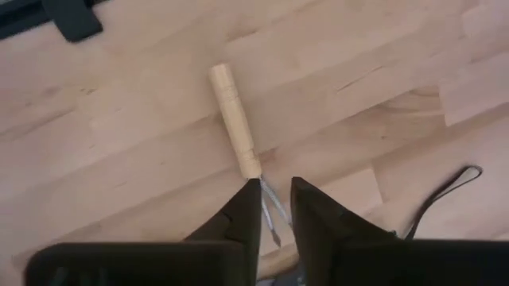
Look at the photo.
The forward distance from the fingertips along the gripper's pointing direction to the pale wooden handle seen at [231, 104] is 96mm.
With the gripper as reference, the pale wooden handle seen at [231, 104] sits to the left.
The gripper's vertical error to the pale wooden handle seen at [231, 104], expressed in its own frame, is 16mm up.
